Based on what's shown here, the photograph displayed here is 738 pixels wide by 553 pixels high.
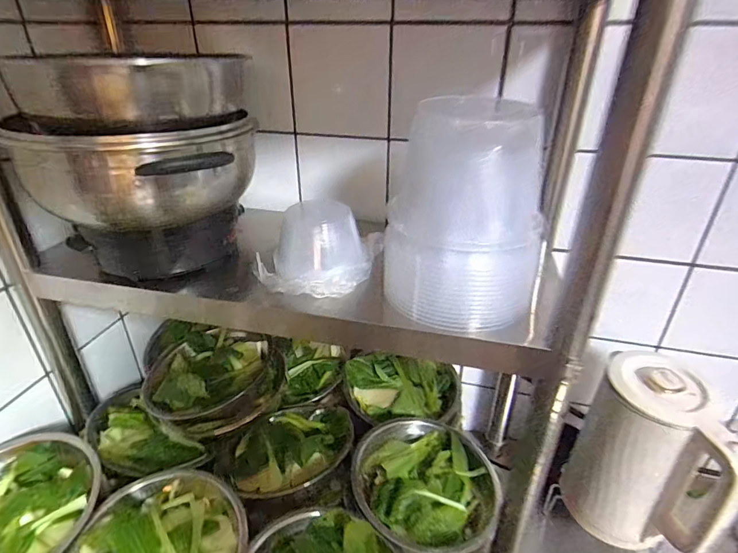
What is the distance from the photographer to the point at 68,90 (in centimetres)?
42.2

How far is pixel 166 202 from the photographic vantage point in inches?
19.76

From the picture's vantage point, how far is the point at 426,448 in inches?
24.00

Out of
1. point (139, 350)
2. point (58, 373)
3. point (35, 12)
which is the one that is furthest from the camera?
point (139, 350)

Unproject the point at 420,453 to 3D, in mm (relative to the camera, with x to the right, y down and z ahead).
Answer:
(73, 247, 607)

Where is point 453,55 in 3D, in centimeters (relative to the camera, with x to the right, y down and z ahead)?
(11.1, -29.1, 57.1)

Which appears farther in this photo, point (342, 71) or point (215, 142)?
point (342, 71)

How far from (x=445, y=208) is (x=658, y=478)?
45.5cm

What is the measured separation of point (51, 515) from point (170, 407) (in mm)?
174

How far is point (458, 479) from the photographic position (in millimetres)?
581

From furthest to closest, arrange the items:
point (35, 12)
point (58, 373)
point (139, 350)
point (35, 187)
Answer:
point (139, 350), point (58, 373), point (35, 12), point (35, 187)

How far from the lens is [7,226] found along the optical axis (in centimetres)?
52.3

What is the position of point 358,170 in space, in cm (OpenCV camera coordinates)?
(-1.7, -16.9, 68.8)

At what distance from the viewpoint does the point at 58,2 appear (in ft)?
1.868

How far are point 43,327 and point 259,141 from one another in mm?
405

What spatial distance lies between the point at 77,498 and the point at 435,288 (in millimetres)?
505

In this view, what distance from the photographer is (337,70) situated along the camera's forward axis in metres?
0.629

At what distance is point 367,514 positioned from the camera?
0.523 meters

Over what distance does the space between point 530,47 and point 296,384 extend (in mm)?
615

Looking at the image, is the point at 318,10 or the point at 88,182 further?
the point at 318,10

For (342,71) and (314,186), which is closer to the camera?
(342,71)

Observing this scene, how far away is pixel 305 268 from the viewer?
52.7cm

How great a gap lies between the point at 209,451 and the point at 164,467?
0.225 feet
